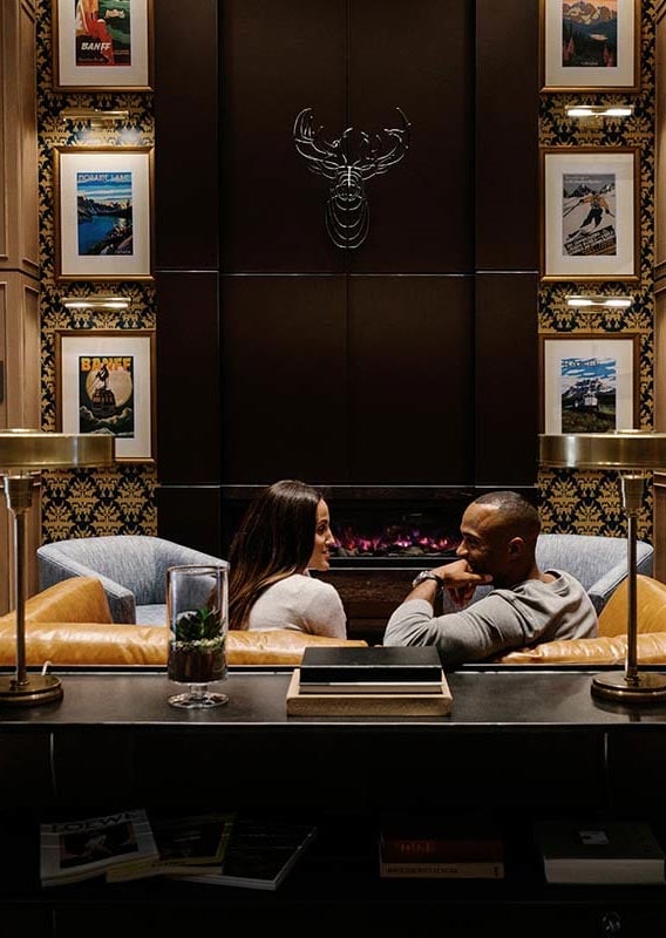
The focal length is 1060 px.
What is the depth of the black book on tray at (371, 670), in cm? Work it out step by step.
Opposite edges: (299, 670), (442, 670)
Physical size ≈ 26.0 cm
Size in pixels = 442 - 299 = 143 px
Distance = focal length × physical size / size in pixels = 1060 × 26.0 / 143 = 192.7 cm
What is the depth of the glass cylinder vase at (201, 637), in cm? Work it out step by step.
Opposite edges: (197, 565), (197, 709)
Physical size ≈ 27.0 cm
Size in pixels = 709 - 565 = 144 px
Distance = focal length × physical size / size in pixels = 1060 × 27.0 / 144 = 198.8 cm
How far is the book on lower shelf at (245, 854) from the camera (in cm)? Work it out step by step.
Opposite edges: (176, 877), (315, 830)
Physical size ≈ 27.4 cm
Size in pixels = √((315 - 176)² + (877 - 830)²) = 147 px
Distance = focal length × physical size / size in pixels = 1060 × 27.4 / 147 = 197.6 cm
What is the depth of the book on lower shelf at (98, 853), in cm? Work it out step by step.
Opposite edges: (39, 856), (155, 839)
Physical size ≈ 21.6 cm
Size in pixels = √((155 - 39)² + (856 - 839)²) = 117 px
Distance = focal length × physical size / size in pixels = 1060 × 21.6 / 117 = 195.7 cm
